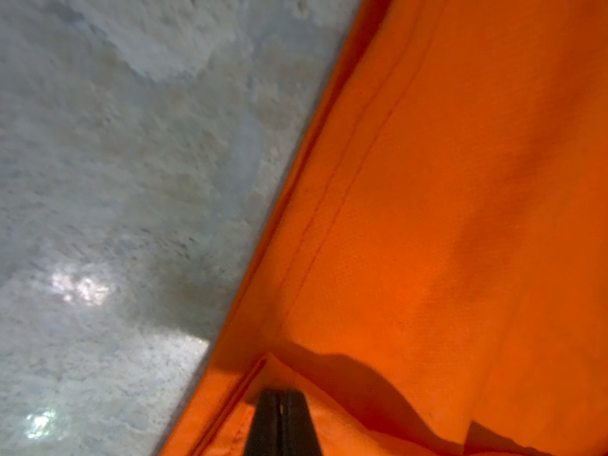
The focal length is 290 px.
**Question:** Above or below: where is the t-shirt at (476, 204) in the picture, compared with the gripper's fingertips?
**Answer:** above

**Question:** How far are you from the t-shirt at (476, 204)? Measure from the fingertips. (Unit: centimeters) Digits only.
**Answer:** 9.0

